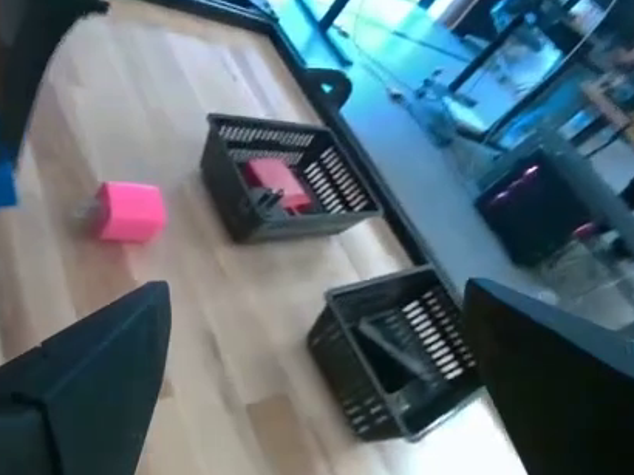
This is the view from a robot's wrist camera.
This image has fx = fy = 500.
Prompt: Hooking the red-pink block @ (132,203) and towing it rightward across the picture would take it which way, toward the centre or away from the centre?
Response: toward the centre

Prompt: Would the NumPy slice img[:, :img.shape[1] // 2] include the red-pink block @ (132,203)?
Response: yes

